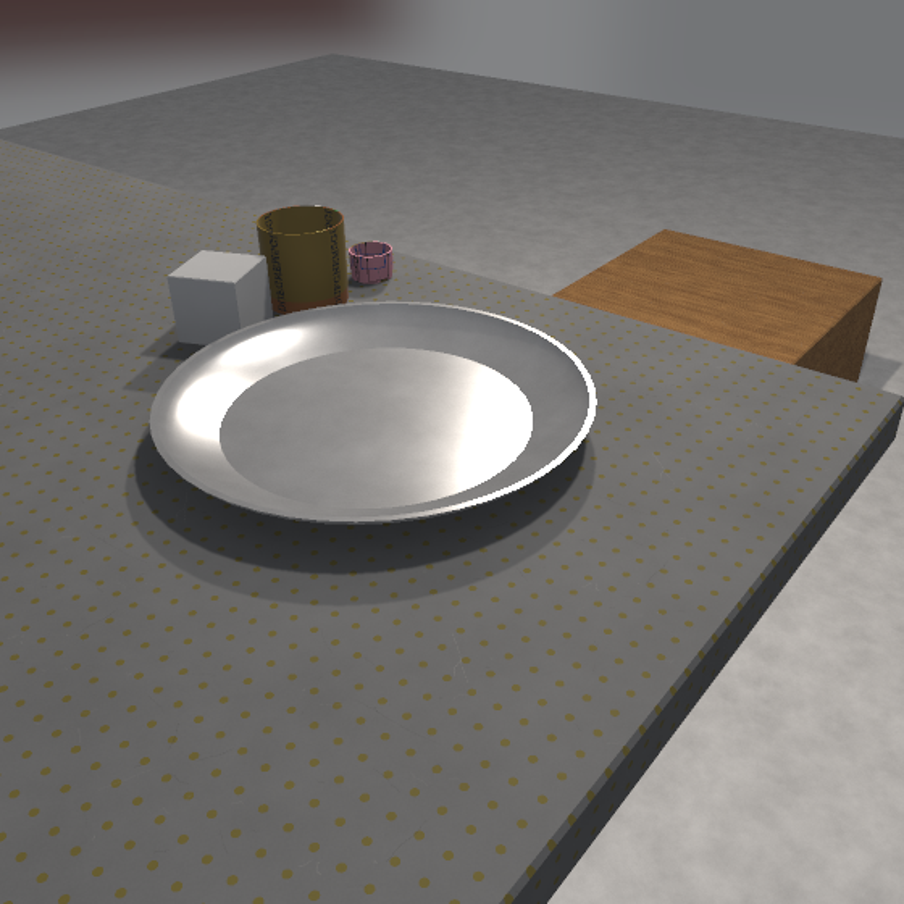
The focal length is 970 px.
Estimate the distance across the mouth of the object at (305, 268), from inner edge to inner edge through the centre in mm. 53 millimeters
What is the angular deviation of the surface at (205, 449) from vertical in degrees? 67°
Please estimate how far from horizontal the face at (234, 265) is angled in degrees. 0°
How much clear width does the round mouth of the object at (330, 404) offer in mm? 219 millimeters
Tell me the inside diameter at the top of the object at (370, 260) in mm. 28 millimeters
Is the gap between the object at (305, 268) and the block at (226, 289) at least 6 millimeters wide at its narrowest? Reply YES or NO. YES
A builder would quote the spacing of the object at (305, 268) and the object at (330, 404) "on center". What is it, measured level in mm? 171 millimeters
